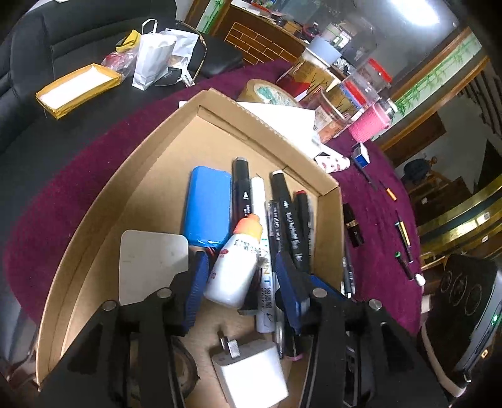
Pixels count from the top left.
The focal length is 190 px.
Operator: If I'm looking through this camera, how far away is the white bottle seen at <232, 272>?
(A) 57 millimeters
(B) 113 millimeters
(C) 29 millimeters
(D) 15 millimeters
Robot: B
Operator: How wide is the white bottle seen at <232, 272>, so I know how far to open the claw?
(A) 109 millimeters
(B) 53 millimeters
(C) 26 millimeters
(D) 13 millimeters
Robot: C
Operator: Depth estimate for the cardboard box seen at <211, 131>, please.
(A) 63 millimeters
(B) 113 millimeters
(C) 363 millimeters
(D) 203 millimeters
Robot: D
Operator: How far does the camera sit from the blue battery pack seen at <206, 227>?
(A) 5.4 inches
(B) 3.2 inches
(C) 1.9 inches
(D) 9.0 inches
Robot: A
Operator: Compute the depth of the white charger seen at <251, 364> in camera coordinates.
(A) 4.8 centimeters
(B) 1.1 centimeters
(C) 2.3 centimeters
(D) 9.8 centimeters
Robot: D
